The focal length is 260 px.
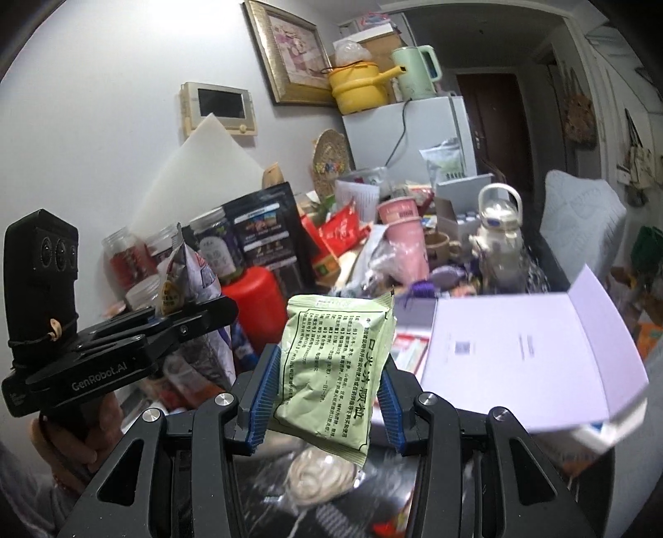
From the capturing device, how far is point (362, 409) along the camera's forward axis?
94 millimetres

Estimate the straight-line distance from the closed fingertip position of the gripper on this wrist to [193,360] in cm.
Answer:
9.0

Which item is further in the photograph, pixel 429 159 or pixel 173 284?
pixel 429 159

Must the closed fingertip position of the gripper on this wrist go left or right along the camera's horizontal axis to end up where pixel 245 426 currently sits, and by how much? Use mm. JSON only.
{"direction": "left", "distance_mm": 26}

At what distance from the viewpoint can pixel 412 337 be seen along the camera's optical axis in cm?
38.4

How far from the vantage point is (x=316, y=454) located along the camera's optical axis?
0.796ft

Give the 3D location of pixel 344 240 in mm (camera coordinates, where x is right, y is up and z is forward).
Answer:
(40, 92, 552)

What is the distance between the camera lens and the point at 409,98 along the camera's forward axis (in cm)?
76.7

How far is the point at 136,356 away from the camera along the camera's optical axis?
8.7 centimetres

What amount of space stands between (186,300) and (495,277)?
40.2 centimetres

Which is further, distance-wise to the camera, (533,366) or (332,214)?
(332,214)

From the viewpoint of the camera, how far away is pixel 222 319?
0.148m

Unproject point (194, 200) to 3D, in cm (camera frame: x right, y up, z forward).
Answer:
(-28.4, 17.7, 47.6)

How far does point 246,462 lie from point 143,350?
27.3cm

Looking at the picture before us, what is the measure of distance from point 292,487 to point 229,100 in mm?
798

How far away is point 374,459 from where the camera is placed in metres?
0.239

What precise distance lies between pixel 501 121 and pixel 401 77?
9.768 feet

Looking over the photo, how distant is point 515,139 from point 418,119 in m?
3.053

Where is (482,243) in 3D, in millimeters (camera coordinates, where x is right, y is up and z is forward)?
(302, 75, 424)

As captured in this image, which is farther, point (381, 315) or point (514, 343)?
point (514, 343)

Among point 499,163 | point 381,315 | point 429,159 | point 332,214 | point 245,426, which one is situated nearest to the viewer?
point 245,426

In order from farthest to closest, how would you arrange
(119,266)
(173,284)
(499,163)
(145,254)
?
(499,163) → (145,254) → (119,266) → (173,284)

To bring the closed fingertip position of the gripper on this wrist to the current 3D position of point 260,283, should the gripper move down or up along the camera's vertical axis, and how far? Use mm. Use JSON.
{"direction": "up", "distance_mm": 35}

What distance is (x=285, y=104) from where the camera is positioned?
28.75 inches

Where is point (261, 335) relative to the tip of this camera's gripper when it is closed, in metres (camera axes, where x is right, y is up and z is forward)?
(-0.106, -0.049, 0.267)

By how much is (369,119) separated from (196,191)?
755 mm

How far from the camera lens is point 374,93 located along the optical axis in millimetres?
787
